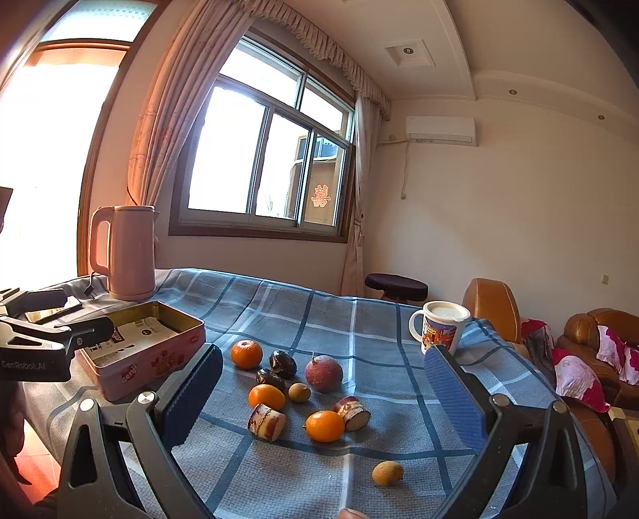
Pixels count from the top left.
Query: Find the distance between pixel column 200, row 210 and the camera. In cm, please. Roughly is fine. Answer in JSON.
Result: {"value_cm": 131}
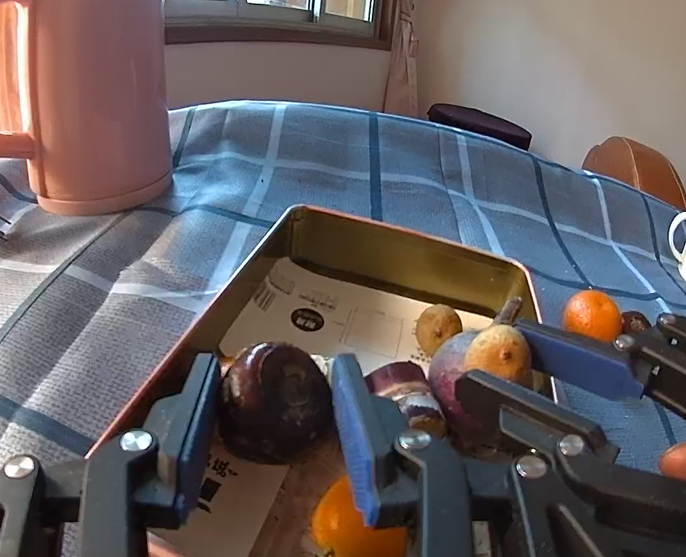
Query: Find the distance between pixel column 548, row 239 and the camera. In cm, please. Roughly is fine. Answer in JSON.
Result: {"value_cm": 37}
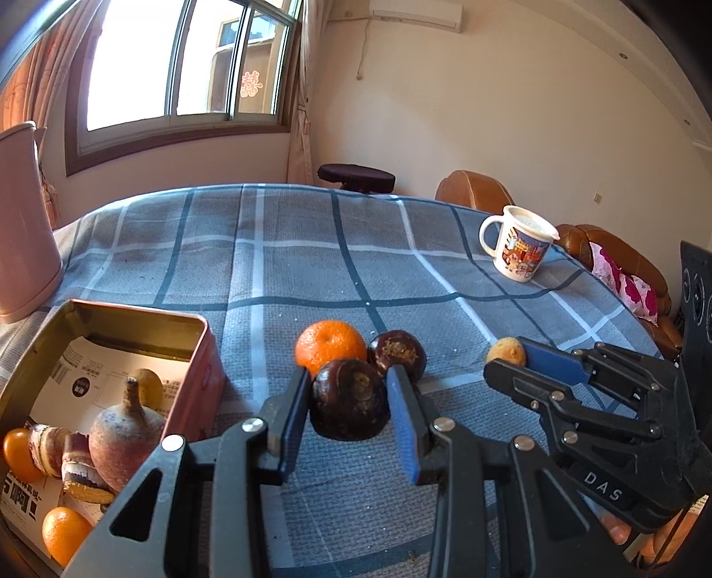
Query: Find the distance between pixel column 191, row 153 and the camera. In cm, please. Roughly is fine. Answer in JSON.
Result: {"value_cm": 108}
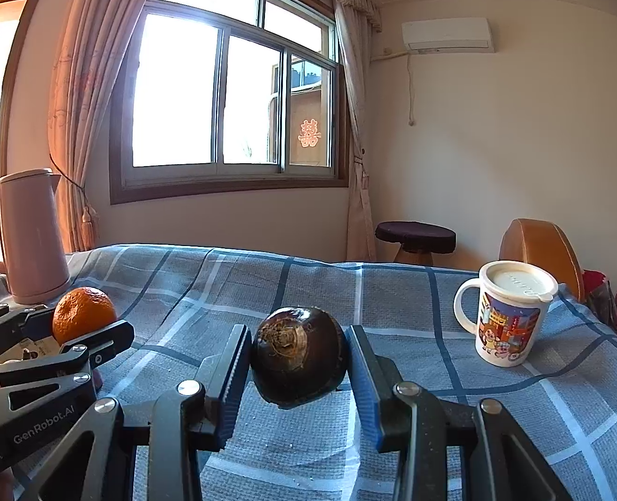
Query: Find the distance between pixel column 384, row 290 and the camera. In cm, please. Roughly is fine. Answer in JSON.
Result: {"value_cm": 37}
